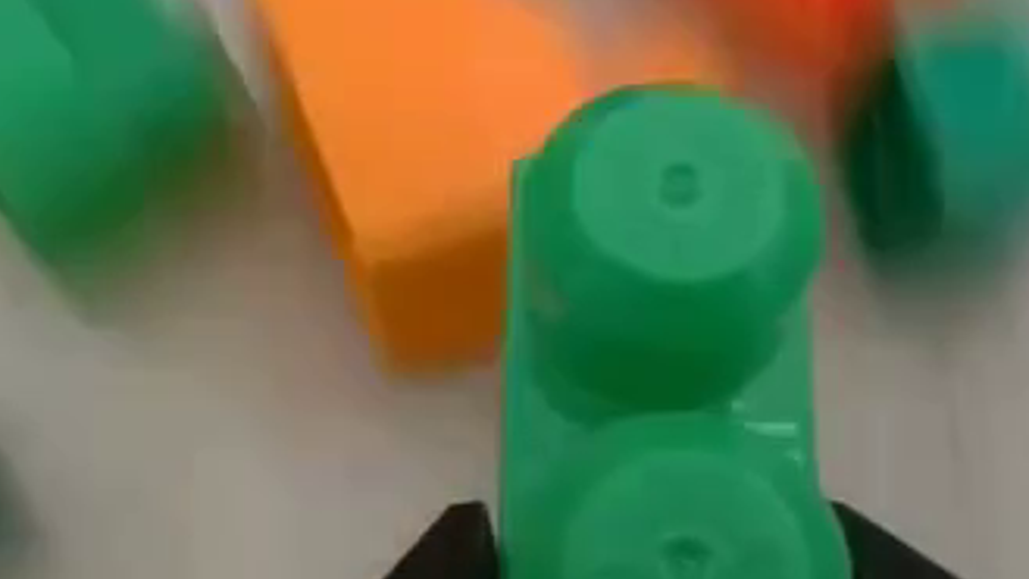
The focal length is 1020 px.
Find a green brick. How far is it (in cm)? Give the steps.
Position in the image: (670, 405)
Opposite edges: (505, 435), (811, 435)
Apparent size = 811 - 505 = 306 px
Physical size ≈ 2.9 cm
Depth = focal length * physical size / apparent size = 1020 * 2.9 / 306 = 9.7 cm
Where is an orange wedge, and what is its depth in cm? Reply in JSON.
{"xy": [423, 107], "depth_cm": 13.6}
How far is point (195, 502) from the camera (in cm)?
14.7
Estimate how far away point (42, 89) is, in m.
0.137
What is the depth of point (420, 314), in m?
0.140
